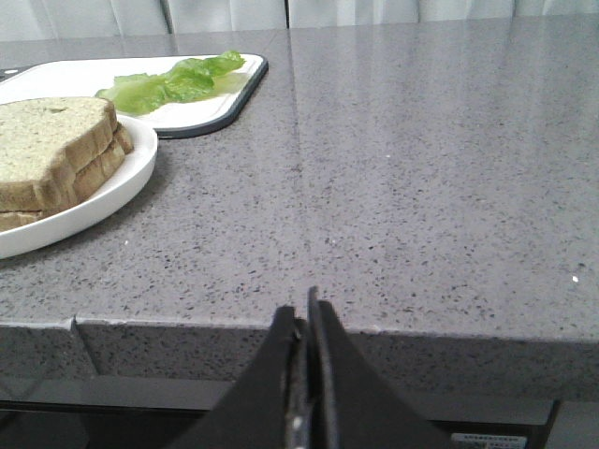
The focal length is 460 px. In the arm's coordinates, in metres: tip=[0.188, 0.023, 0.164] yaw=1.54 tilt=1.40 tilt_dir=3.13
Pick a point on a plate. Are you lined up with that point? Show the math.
Plate: pixel (23, 238)
Where the gripper would land if lowered straight down: below the image
Gap right in the image ≈ -0.148 m
Gap up in the image ≈ 0.113 m
Image right, in the arm's axes = (cos(yaw), sin(yaw)) = (cos(1.54), sin(1.54)) = (0.031, 1.000)
Image up, in the arm's axes = (-sin(yaw), cos(yaw)) = (-1.000, 0.031)
Move = gap right * image right + gap up * image up = -0.148 * (0.031, 1.000) + 0.113 * (-1.000, 0.031) = (-0.118, -0.144) m
Target = tip + move = (0.188, 0.023) + (-0.118, -0.144) = (0.070, -0.121) m
Length of the move = sqrt((-0.118)^2 + (-0.144)^2) = 0.186 m
Lined up (within 0.02 m)? 0.186 >= 0.02, so no
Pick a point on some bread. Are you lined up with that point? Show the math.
Bread: pixel (63, 145)
Where the gripper would land if lowered straight down: below the image
Gap right in the image ≈ -0.143 m
Gap up in the image ≈ 0.172 m
Image right, in the arm's axes = (cos(yaw), sin(yaw)) = (cos(1.54), sin(1.54)) = (0.031, 1.000)
Image up, in the arm's axes = (-sin(yaw), cos(yaw)) = (-1.000, 0.031)
Move = gap right * image right + gap up * image up = -0.143 * (0.031, 1.000) + 0.172 * (-1.000, 0.031) = (-0.176, -0.138) m
Target = tip + move = (0.188, 0.023) + (-0.176, -0.138) = (0.012, -0.115) m
Length of the move = sqrt((-0.176)^2 + (-0.138)^2) = 0.224 m
Lined up (within 0.02 m)? 0.224 >= 0.02, so no
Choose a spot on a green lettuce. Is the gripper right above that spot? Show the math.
Green lettuce: pixel (138, 94)
Where the gripper would land if lowered straight down: below the image
Gap right in the image ≈ -0.149 m
Gap up in the image ≈ 0.327 m
Image right, in the arm's axes = (cos(yaw), sin(yaw)) = (cos(1.54), sin(1.54)) = (0.031, 1.000)
Image up, in the arm's axes = (-sin(yaw), cos(yaw)) = (-1.000, 0.031)
Move = gap right * image right + gap up * image up = -0.149 * (0.031, 1.000) + 0.327 * (-1.000, 0.031) = (-0.332, -0.139) m
Target = tip + move = (0.188, 0.023) + (-0.332, -0.139) = (-0.144, -0.116) m
Length of the move = sqrt((-0.332)^2 + (-0.139)^2) = 0.360 m
Lined up (within 0.02 m)? 0.360 >= 0.02, so no
